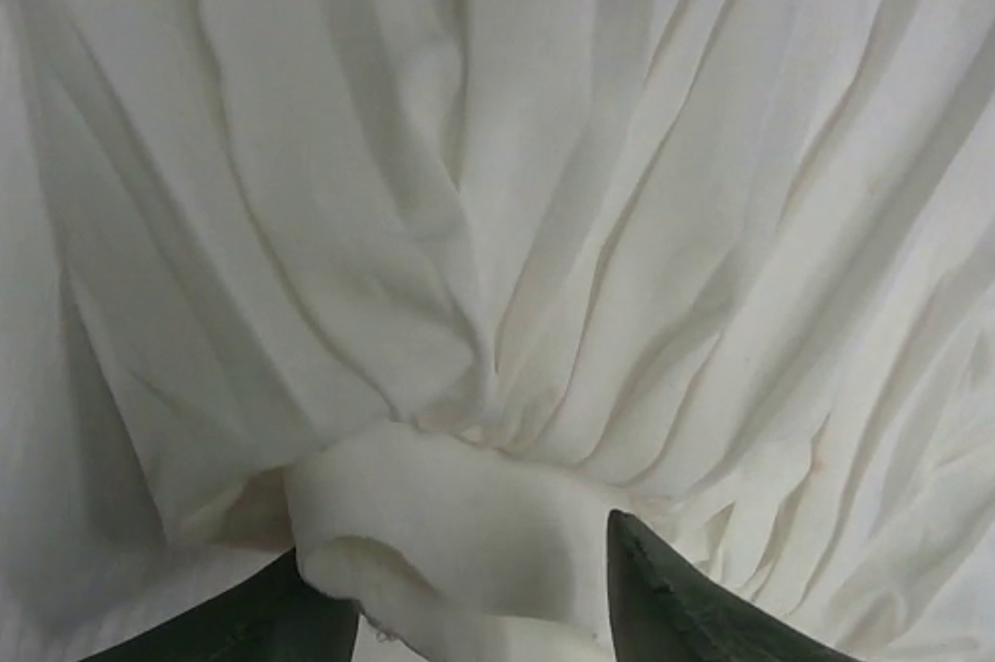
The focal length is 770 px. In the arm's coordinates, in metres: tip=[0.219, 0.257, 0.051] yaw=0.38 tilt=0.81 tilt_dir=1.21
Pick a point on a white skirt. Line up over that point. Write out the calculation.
White skirt: at (460, 261)
Spot straight below the gripper: (483, 533)
Offset right in the picture ≈ -0.004 m
Offset up in the picture ≈ 0.052 m
Picture right, in the arm's axes = (cos(yaw), sin(yaw)) = (cos(0.38), sin(0.38)) = (0.929, 0.371)
Picture up, in the arm's axes = (-sin(yaw), cos(yaw)) = (-0.371, 0.929)
Move = offset right * picture right + offset up * picture up = -0.004 * (0.929, 0.371) + 0.052 * (-0.371, 0.929) = (-0.023, 0.047) m
New position = tip + move = (0.219, 0.257) + (-0.023, 0.047) = (0.196, 0.304) m
Distance to move = sqrt((-0.023)^2 + 0.047^2) = 0.052 m
Lined up before the move (within 0.02 m)? 0.052 >= 0.02, so no
